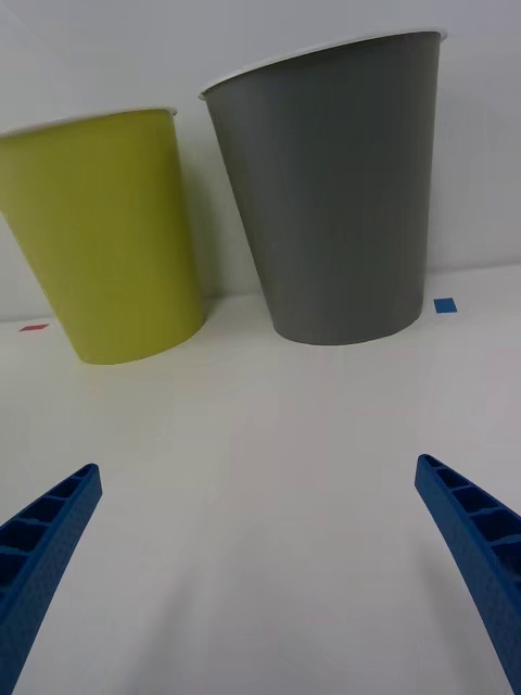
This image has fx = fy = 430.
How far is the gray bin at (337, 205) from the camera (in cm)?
34.1
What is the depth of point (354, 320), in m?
0.38
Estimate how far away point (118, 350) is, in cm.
44.7
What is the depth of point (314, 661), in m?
0.16
